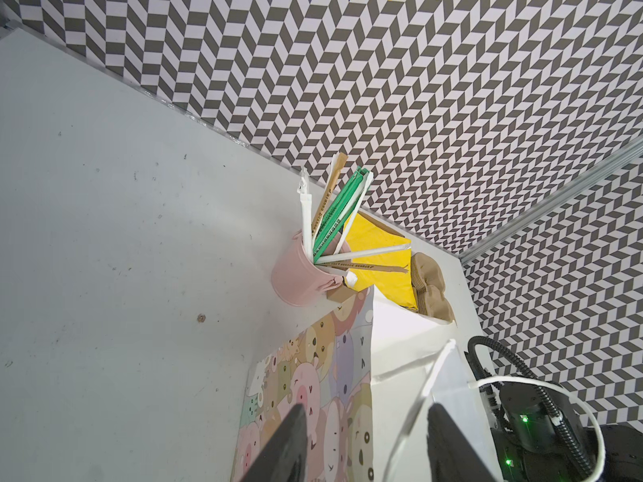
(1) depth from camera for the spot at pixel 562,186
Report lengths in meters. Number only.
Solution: 0.735
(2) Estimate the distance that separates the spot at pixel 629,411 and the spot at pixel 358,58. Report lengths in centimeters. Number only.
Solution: 93.4
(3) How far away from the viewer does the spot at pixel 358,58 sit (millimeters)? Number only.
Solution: 529
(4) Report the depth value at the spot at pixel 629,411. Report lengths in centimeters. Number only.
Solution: 49.0
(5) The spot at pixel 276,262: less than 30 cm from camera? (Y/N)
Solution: N
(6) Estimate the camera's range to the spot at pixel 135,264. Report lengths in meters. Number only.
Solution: 0.398
